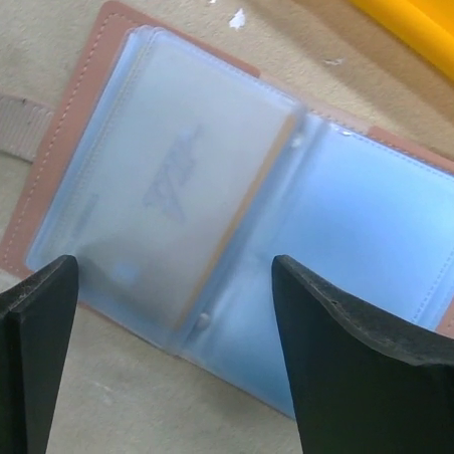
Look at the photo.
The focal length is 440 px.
(1) how far is the card holder at (201, 175) in front of gripper along the direction its pointing
A rough figure will do.
Solution: Approx. 29 mm
(2) State the lateral offset of the card holder at (201, 175) with respect to the gripper tips. A rough figure will do.
Solution: Right: 10 mm
